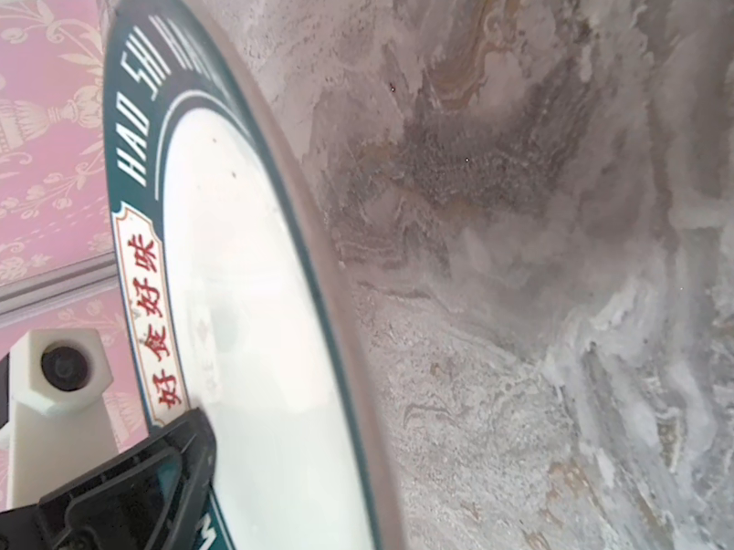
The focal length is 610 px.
From the lens, the surface at 510,214 is about 183 millimetres away.
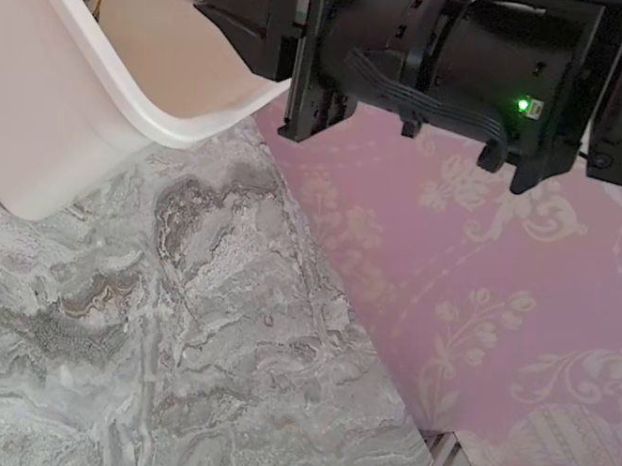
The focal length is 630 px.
From the lens, the surface at 301,322 is about 686 millimetres away.
